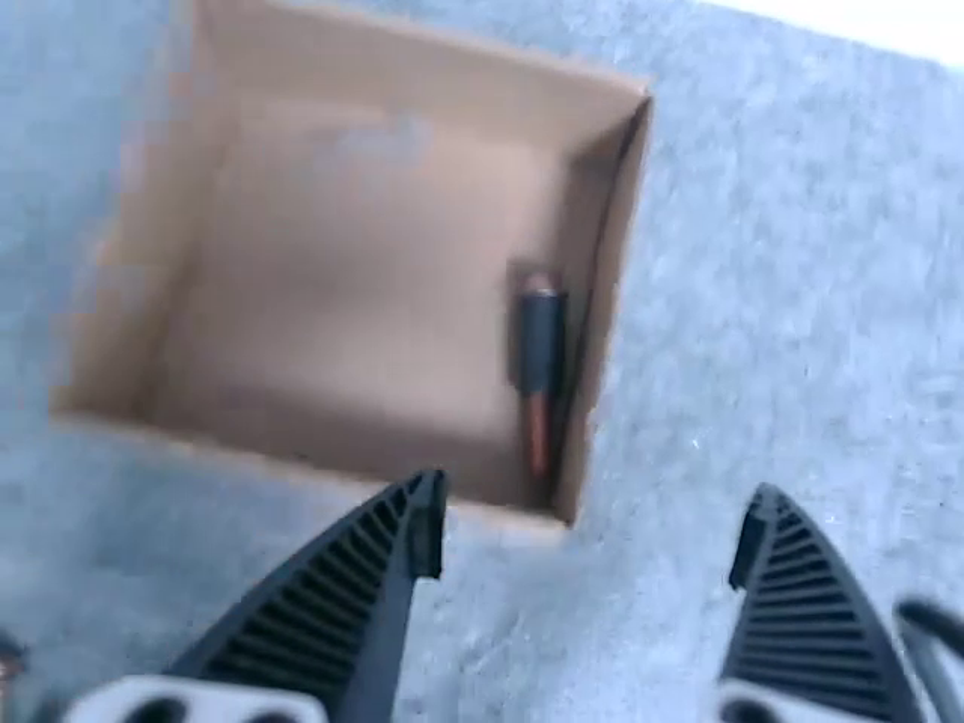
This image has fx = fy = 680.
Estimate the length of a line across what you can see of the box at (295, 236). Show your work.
True size ≈ 15.4 cm
Edge pixels: (120, 194), (612, 313)
Size in pixels = √((612 − 120)² + (313 − 194)²) = 506 px
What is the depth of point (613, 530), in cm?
23.5
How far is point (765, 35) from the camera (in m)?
0.27
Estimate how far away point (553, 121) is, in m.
0.23
